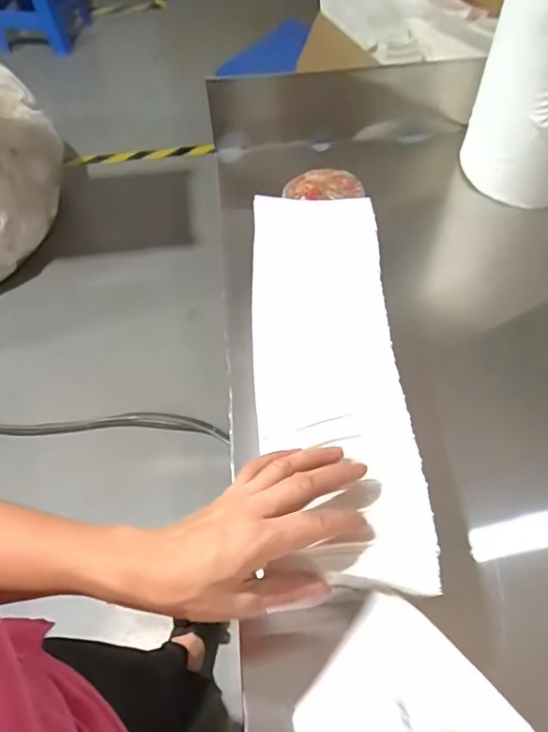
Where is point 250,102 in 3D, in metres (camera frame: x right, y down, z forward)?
(-0.034, -0.365, 0.805)

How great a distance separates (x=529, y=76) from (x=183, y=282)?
139.5 cm

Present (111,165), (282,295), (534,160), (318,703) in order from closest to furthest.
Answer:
(318,703) < (282,295) < (534,160) < (111,165)

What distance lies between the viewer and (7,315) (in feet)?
6.113

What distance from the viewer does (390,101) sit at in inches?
31.76

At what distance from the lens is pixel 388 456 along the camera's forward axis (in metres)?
0.381

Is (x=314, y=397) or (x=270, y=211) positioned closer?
(x=314, y=397)

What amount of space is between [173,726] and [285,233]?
1.073 metres

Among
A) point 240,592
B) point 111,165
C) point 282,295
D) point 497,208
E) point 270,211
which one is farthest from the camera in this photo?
point 111,165

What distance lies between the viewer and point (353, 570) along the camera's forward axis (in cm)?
33.7

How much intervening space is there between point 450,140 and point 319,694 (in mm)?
761

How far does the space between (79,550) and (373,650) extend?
20.1 centimetres

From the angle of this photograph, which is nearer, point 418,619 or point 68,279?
point 418,619

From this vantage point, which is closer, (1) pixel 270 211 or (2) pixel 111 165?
(1) pixel 270 211

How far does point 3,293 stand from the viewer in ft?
6.232

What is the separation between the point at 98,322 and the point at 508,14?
1.530m

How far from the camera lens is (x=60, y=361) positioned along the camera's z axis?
1837mm

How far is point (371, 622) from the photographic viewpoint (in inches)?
13.52

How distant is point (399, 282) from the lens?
0.947 meters

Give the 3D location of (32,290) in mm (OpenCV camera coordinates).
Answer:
(-831, -246, 1896)

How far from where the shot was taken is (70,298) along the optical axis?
190.6cm

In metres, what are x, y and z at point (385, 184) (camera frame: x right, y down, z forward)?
(0.177, -0.283, 0.894)

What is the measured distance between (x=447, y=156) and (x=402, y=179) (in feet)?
0.240
